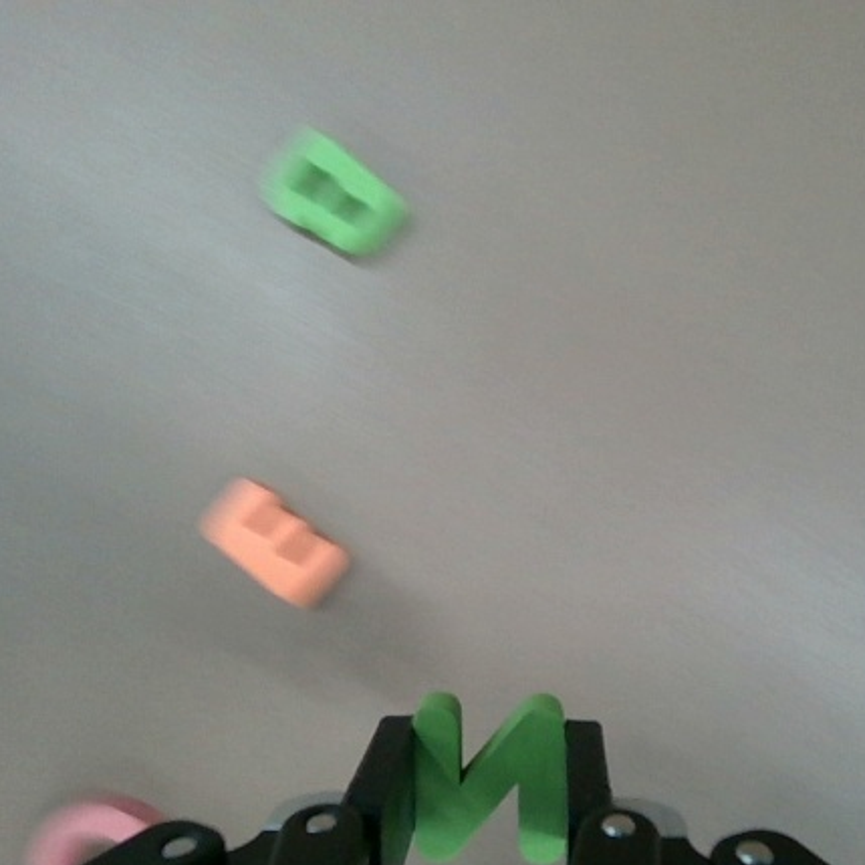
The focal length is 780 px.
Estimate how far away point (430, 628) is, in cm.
22.2
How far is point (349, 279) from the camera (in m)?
0.219
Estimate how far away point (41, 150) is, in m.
0.211
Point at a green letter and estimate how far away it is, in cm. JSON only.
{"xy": [486, 775], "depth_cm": 15.1}
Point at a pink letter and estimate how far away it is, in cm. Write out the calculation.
Position in the image: (85, 835)
Opposite edges: (24, 863), (136, 799)
Span in the image = sqrt((136 - 24)**2 + (863 - 799)**2) = 129 px
Actual span ~ 3.5 cm
Distance = focal length * actual span / span in the image = 780 * 3.5 / 129 = 21.2 cm
